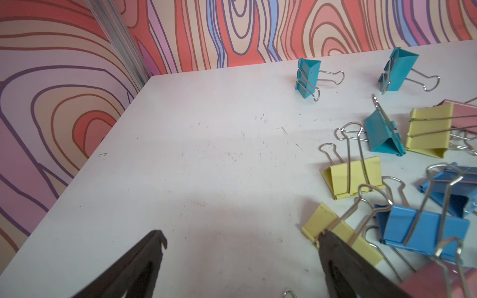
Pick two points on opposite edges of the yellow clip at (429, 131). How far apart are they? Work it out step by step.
Real span ≈ 5.2 cm
Endpoints: (425, 154), (434, 106)
Apparent span = √((434 − 425)² + (154 − 106)²) = 49 px
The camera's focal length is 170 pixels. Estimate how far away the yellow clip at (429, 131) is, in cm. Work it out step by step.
Distance from the camera = focal length × real span ÷ apparent span = 170 × 5.2 ÷ 49 = 18.0 cm
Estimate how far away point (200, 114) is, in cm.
29.5
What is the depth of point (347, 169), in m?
0.168
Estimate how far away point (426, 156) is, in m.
0.189
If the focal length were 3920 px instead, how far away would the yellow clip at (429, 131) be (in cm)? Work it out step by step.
Distance from the camera = focal length × real span ÷ apparent span = 3920 × 5.2 ÷ 49 = 416.0 cm
